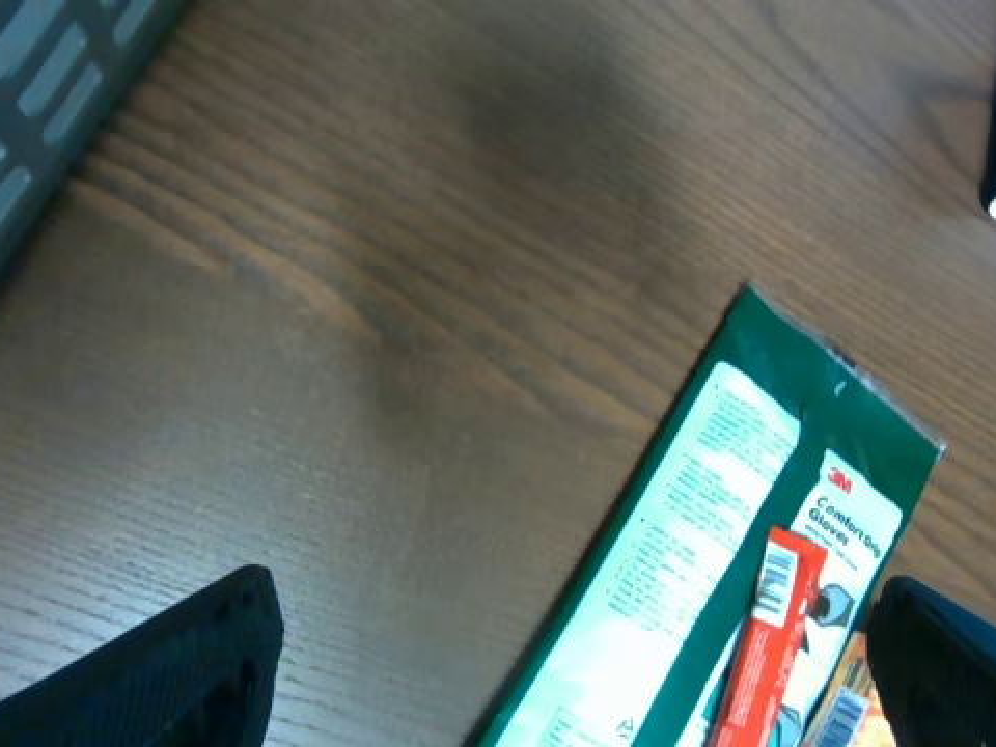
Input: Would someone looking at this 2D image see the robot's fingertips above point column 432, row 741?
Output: yes
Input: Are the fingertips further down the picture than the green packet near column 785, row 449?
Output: yes
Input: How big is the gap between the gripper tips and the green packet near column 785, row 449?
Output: 0.235 metres
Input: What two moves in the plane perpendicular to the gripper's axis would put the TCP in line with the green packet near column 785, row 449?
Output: right 0.095 metres, down 0.095 metres
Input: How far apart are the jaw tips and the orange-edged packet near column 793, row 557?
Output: 0.233 metres
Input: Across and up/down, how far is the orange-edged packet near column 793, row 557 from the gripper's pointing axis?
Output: right 0.096 metres, down 0.134 metres
